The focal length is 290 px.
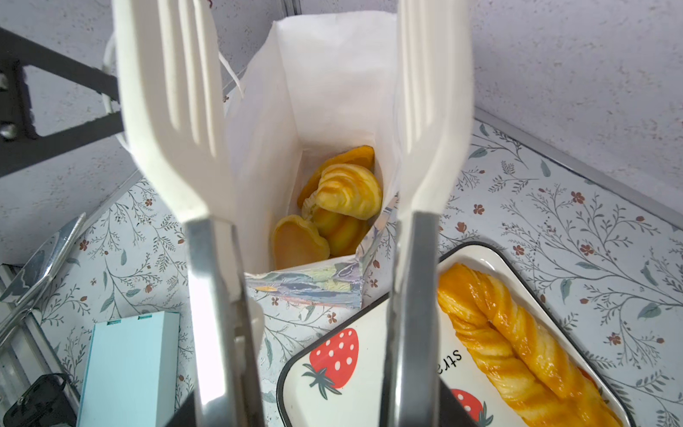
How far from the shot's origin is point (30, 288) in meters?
0.428

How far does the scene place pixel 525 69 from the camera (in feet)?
1.490

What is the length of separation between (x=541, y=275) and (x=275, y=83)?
0.426m

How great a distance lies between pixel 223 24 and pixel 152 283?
1.564ft

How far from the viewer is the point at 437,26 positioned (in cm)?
6.3

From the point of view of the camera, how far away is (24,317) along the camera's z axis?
430mm

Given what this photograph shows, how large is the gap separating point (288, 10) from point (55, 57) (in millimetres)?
634

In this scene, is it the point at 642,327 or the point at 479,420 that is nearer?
the point at 479,420

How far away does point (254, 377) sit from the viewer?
0.209ft

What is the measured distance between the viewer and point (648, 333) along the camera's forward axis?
40.2 cm

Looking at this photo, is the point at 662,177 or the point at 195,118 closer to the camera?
the point at 195,118

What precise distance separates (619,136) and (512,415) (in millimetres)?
397

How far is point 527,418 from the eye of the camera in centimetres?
34.9

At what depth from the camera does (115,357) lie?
37.2cm

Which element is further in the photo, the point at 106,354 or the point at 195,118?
the point at 106,354

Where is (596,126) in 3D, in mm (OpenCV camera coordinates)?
(381, -124, 456)

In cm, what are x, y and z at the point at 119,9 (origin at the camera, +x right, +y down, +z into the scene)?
(-4.5, -3.9, 5.3)
